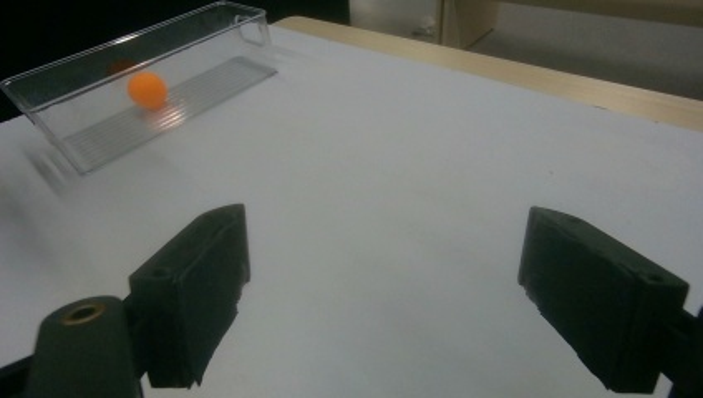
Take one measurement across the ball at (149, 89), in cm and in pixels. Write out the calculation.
Real size ≈ 3.3 cm
Opposite edges: (137, 103), (160, 79)
Apparent size = √((160 - 137)² + (103 - 79)²) = 33 px
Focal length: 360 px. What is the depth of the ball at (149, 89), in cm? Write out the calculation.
Distance = focal length × real size / apparent size = 360 × 3.3 / 33 = 36.0 cm
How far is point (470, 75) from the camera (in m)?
0.409
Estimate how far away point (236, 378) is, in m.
0.199
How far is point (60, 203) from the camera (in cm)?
32.2
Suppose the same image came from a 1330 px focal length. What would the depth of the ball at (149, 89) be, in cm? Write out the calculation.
Distance = focal length × real size / apparent size = 1330 × 3.3 / 33 = 133.0 cm
